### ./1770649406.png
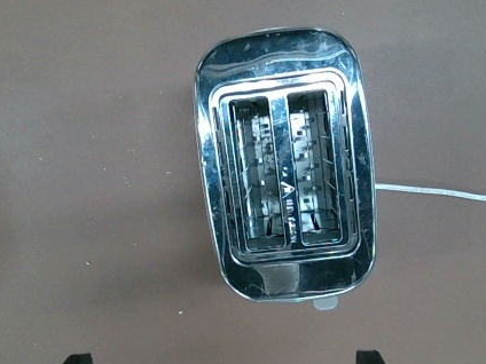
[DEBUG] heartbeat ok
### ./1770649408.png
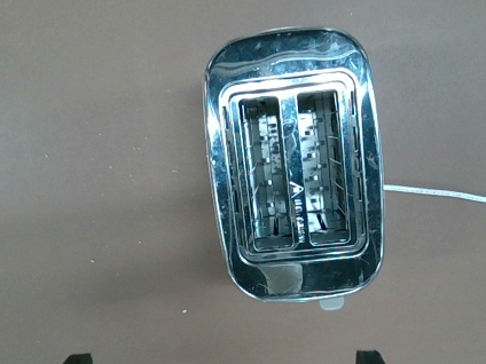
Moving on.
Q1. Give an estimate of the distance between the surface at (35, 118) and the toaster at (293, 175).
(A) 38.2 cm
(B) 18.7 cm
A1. (A) 38.2 cm

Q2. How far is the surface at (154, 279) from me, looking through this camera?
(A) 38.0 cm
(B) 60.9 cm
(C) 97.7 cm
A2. (B) 60.9 cm

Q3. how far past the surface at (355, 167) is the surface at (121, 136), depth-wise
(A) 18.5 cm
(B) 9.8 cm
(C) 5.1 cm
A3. (A) 18.5 cm

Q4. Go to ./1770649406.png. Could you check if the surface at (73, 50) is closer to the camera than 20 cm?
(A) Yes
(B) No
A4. (B) No

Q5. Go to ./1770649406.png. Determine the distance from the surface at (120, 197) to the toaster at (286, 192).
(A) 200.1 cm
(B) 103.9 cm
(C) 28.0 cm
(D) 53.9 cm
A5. (C) 28.0 cm

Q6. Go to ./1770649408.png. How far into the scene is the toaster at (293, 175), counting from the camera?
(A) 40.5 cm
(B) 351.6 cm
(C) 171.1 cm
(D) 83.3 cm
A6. (A) 40.5 cm

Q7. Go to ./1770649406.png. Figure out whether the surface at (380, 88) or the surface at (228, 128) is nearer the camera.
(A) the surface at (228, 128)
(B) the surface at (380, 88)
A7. (A) the surface at (228, 128)

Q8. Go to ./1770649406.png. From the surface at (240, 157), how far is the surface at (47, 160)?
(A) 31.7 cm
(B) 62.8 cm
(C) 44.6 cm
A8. (A) 31.7 cm

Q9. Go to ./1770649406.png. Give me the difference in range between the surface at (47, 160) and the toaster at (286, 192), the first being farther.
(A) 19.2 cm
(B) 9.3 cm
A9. (A) 19.2 cm

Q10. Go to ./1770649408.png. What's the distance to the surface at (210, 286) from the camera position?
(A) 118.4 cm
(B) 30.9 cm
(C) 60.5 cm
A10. (C) 60.5 cm

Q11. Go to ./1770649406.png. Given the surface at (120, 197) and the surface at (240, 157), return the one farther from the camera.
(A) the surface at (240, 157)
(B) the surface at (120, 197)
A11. (B) the surface at (120, 197)

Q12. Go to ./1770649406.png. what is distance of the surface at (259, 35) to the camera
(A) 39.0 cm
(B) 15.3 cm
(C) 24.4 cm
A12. (A) 39.0 cm

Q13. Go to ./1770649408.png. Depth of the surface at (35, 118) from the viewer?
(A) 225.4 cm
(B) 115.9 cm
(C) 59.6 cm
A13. (C) 59.6 cm

